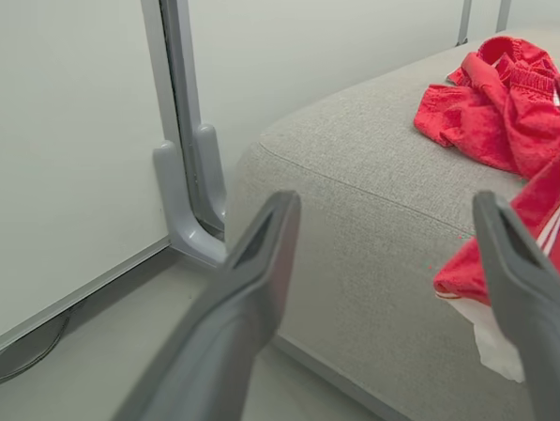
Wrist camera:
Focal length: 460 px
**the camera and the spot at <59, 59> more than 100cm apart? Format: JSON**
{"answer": false}

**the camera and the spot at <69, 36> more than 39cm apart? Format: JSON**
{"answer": true}

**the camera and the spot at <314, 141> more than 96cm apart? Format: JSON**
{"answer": false}

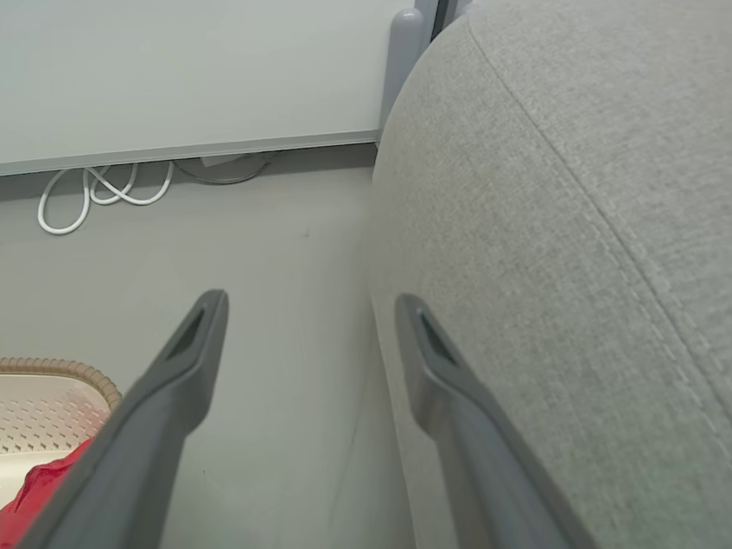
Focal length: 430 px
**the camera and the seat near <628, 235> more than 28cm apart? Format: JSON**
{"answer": false}

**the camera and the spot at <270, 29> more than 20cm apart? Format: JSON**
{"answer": true}

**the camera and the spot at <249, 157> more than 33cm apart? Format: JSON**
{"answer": true}

